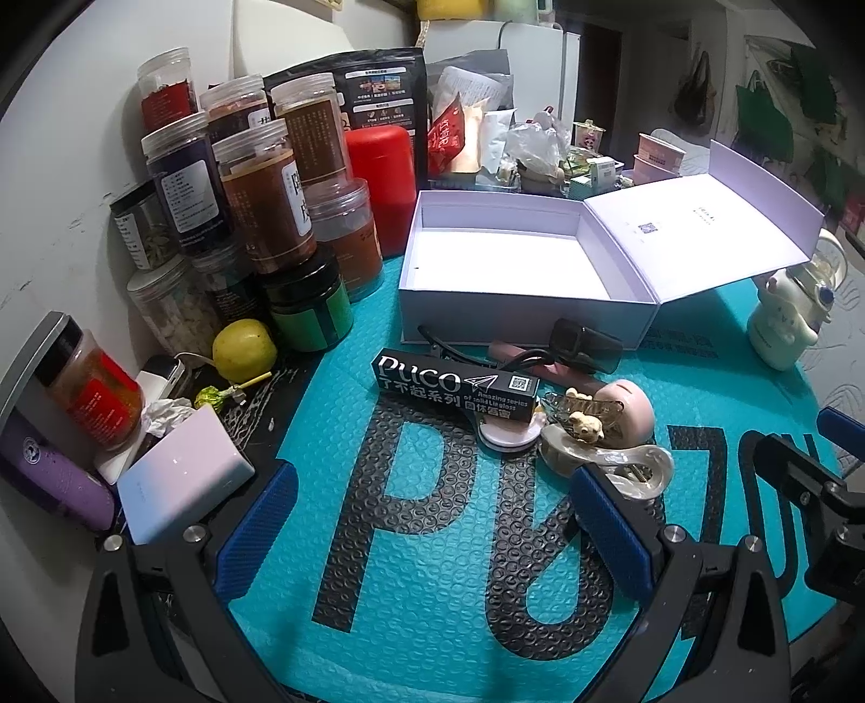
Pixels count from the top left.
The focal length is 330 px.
### If a spotlight crossed the photo starting at the right edge, would it light the lemon before or after lighting the centre?
[A] before
[B] after
B

### If a bug swapped left and right in a detector, which object would it wrongly call the left one, the red canister or the lemon?
[A] the lemon
[B] the red canister
B

### Counting pixel rows from the top of the image, which of the lemon or the red canister has the lower row index?
[A] the red canister
[B] the lemon
A

### Which of the lemon or the red canister would a wiper moving upward from the image's bottom border reach sooner?
[A] the lemon
[B] the red canister
A

